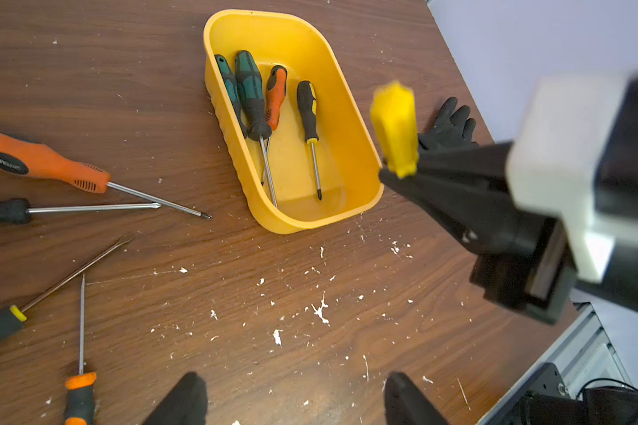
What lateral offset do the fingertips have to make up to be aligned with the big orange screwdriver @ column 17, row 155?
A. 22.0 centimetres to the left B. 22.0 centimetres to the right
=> A
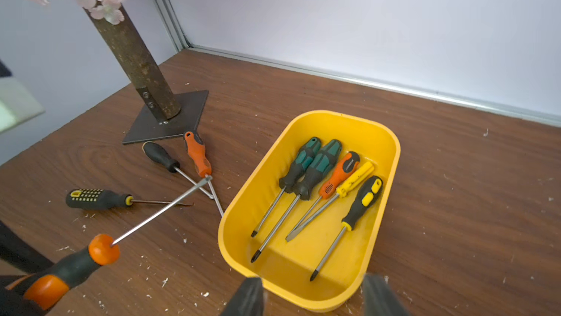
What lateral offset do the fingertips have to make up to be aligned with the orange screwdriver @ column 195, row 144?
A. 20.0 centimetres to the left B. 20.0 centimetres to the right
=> A
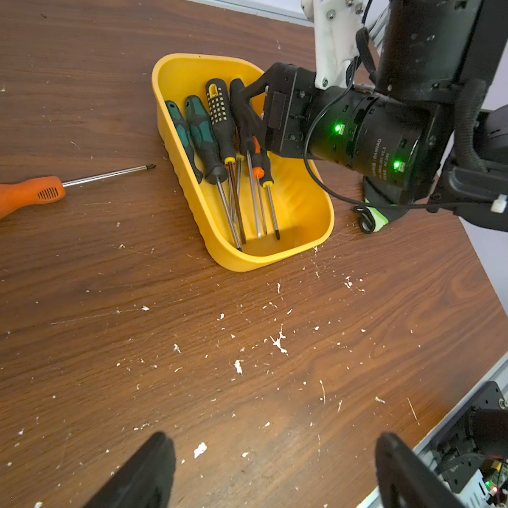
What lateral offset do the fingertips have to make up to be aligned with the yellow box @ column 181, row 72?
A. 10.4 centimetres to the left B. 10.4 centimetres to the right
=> A
